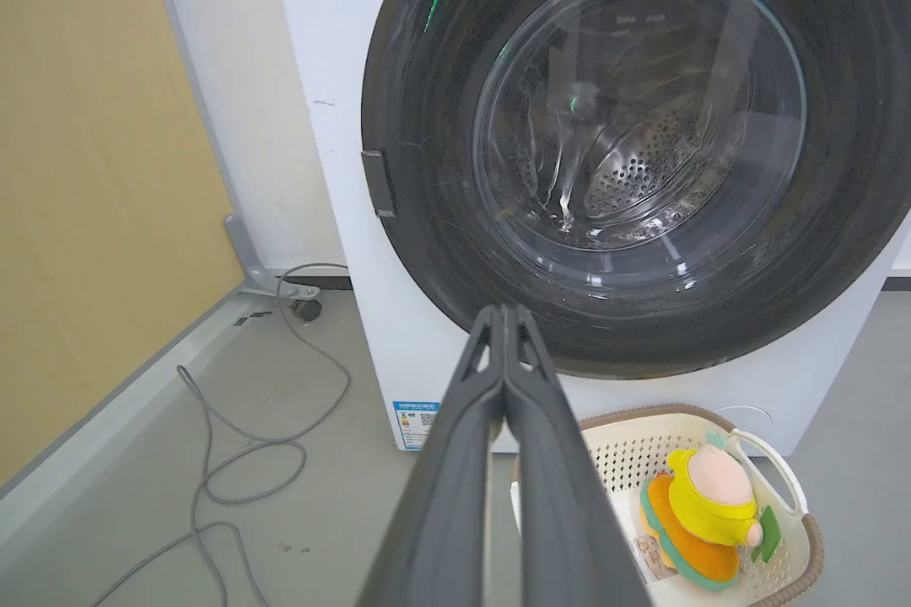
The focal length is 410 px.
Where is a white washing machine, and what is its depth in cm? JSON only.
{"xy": [635, 165], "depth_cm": 45.1}
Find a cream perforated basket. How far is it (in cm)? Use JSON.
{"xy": [631, 437], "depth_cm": 56.0}
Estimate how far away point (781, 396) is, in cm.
54.5
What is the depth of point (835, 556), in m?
0.517
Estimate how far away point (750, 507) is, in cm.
44.9
